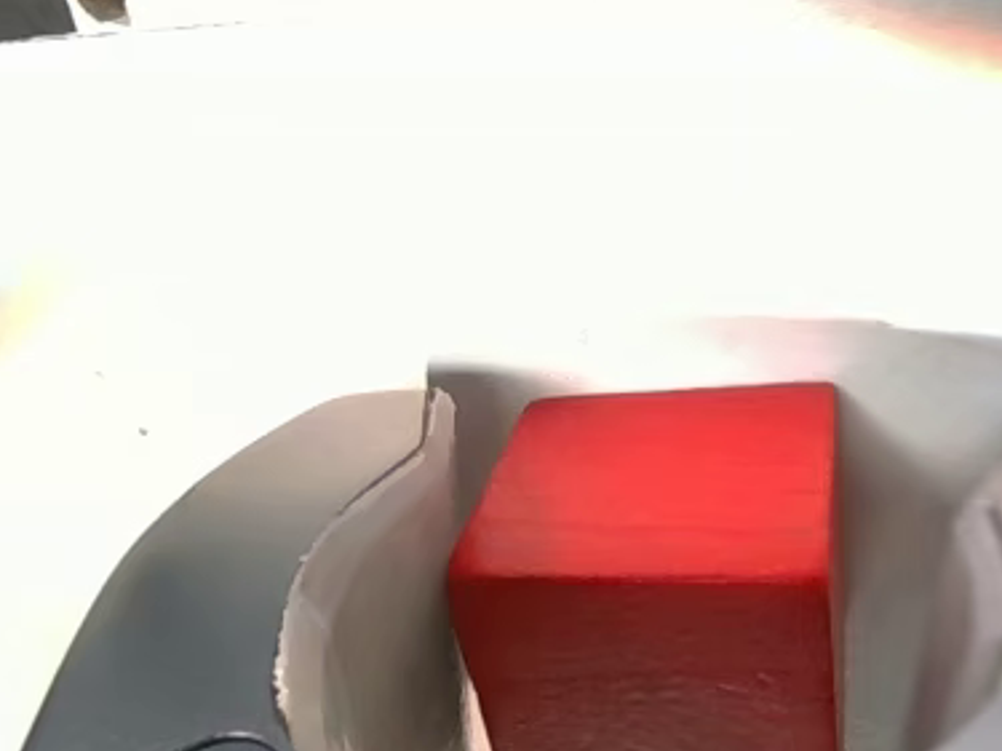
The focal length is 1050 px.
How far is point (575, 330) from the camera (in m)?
0.14
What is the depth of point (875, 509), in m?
0.14
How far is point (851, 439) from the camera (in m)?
0.13
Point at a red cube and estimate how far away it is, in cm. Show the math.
Location: (642, 567)
Opposite edges: (452, 605), (835, 599)
Span in the image = √((835 - 452)² + (605 - 599)²) = 383 px
Actual span ≈ 4.0 cm
Depth = focal length × actual span / span in the image = 1050 × 4.0 / 383 = 11.0 cm
